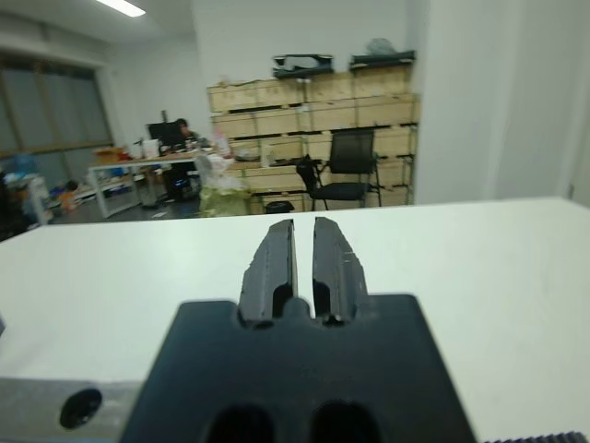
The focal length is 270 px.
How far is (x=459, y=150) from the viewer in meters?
2.48

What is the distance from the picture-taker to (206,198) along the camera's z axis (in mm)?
2538

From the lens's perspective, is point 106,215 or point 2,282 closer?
point 2,282

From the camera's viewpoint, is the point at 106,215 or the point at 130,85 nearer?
the point at 106,215

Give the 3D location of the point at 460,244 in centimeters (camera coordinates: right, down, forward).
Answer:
(25.9, 1.2, 45.5)

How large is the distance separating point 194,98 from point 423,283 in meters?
4.72

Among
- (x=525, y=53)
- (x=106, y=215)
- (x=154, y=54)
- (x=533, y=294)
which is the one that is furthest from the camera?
(x=154, y=54)

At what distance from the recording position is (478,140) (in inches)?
95.20

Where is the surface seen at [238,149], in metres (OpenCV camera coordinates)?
(-0.775, -1.012, 3.191)

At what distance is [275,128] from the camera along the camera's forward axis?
119.93 inches

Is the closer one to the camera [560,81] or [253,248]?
[253,248]

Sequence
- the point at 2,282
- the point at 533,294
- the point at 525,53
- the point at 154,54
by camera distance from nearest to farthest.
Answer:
the point at 533,294
the point at 2,282
the point at 525,53
the point at 154,54

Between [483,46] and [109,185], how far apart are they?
15.637 ft

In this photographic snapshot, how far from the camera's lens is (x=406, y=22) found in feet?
8.70

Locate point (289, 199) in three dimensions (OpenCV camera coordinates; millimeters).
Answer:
(-169, -396, 2929)

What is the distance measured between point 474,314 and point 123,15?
520.2 cm

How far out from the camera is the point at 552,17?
6.549 feet

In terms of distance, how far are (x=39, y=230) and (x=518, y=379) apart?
1064 millimetres

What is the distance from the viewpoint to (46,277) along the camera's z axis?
474 millimetres

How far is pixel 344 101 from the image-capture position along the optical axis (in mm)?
2670

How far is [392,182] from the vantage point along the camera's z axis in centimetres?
281.4

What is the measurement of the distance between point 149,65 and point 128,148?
1.42 m

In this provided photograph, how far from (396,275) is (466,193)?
8.700 feet
